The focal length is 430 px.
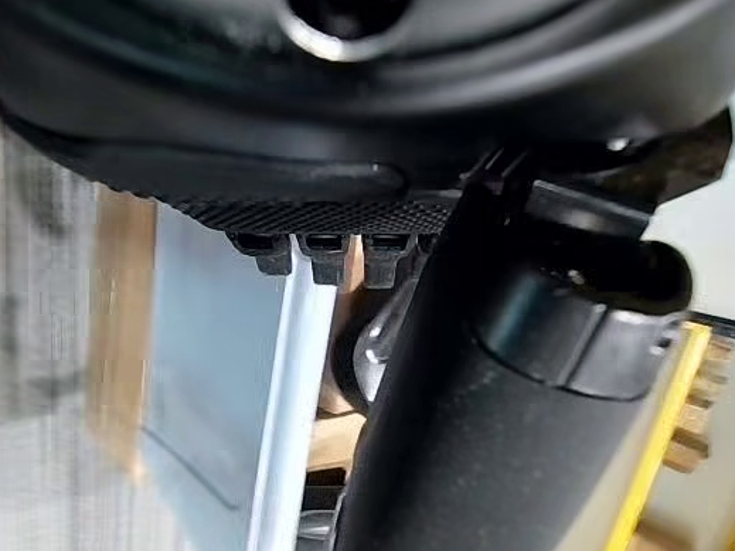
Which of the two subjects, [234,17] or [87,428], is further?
[87,428]

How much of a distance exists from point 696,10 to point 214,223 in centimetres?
8.8

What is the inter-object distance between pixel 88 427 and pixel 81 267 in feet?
0.841

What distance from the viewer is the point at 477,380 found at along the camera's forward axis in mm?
73

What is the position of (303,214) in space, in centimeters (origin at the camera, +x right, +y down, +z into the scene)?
(-1.4, -1.3, 9.4)

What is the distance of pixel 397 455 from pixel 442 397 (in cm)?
1.8

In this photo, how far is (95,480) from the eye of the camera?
2.234ft

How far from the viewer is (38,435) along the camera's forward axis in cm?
59.9

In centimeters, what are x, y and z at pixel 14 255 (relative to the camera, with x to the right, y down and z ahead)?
(-42.8, -2.3, 52.3)

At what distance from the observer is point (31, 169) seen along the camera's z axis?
514mm

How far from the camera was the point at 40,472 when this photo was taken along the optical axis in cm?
61.3

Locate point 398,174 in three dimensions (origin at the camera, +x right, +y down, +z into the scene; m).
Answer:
(0.005, -0.016, 0.069)

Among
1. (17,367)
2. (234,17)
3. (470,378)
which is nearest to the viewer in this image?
(234,17)

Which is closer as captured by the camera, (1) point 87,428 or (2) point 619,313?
(2) point 619,313

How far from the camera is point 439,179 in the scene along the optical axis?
0.231ft

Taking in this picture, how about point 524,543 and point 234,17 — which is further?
point 524,543

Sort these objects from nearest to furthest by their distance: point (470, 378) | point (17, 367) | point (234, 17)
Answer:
point (234, 17) < point (470, 378) < point (17, 367)

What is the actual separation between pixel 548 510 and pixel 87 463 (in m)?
0.797

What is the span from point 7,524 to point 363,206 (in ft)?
2.717

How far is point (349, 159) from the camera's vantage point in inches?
2.55

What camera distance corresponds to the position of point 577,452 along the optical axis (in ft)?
0.245

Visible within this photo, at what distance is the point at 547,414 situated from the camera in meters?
0.072
